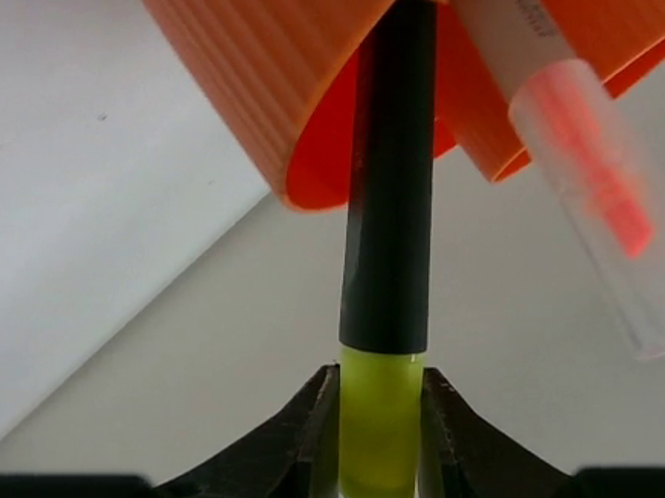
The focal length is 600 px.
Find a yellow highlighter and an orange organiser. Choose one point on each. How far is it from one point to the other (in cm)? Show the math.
Yellow highlighter: pixel (389, 209), depth ≈ 11.6 cm
Orange organiser: pixel (267, 11), depth ≈ 9.8 cm
Gap in the image plane ≈ 3.6 cm
Depth gap = 11.6 - 9.8 = 1.8 cm
Straight-line distance = sqrt(gap in the image plane^2 + depth gap^2) = sqrt(3.6^2 + 1.8^2) = 4.0 cm
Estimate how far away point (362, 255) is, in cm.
11.8
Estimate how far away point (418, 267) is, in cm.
11.8
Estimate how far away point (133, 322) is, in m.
0.526
